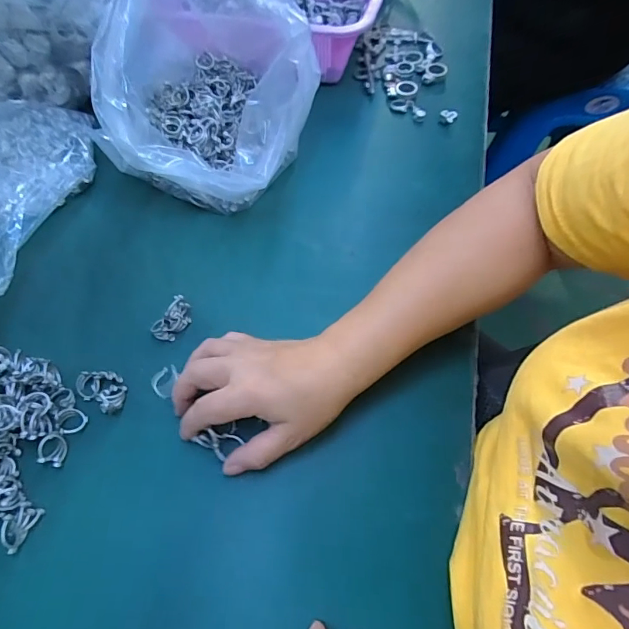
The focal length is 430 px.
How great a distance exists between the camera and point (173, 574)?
287mm

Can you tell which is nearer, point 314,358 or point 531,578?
point 531,578

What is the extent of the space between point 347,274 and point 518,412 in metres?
0.204

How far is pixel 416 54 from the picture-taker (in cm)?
57.1

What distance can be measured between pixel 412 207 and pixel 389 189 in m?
0.033

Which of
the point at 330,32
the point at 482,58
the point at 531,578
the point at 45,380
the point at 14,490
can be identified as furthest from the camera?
the point at 482,58

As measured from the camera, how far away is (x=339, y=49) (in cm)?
49.9

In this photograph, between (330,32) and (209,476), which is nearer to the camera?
(209,476)

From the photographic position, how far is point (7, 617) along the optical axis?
0.850 ft

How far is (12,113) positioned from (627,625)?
62.1 cm

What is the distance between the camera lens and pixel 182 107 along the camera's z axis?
456 millimetres

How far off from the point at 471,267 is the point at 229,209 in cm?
24.6

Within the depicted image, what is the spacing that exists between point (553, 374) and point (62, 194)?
0.467m

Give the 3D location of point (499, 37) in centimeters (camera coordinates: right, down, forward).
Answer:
(28.4, -43.7, 74.0)

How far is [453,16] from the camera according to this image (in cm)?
61.1

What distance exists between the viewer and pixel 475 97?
53.5 cm

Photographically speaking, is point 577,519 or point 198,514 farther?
point 198,514

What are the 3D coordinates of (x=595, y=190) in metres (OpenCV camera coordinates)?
(0.151, -0.068, 0.263)

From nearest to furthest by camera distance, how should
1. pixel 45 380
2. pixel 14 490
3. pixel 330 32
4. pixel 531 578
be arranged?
pixel 531 578 → pixel 14 490 → pixel 45 380 → pixel 330 32

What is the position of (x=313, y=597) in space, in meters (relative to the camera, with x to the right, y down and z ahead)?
(-0.003, 0.186, 0.281)

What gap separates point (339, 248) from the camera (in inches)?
16.86

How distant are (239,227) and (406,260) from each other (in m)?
0.185

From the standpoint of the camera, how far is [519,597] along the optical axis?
0.636 ft
